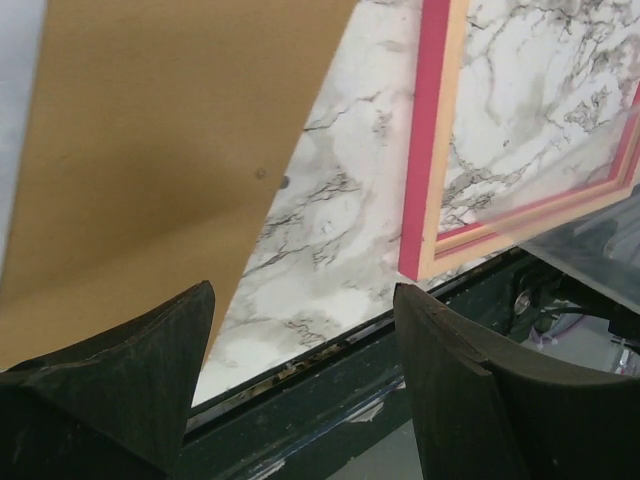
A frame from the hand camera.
Question: From this vantage point, how far off is point 516,190? Use cm.
Answer: 33.8 cm

Question: From this vantage point, how far off is point 333,26? Use cm.
Answer: 18.7 cm

Question: From this vantage point, how far off is point 88,205? Use cm.
Answer: 15.8 cm

Question: From this vantage point, how far off is point 450,446? Use cm.
Answer: 9.0 cm

